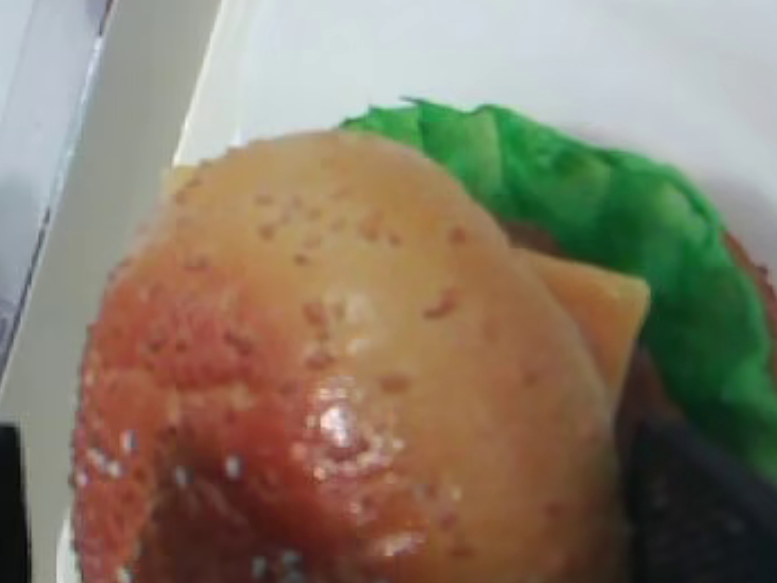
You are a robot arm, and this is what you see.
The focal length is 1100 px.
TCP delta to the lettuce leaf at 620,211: 47 mm to the right / 13 mm up / 60 mm forward
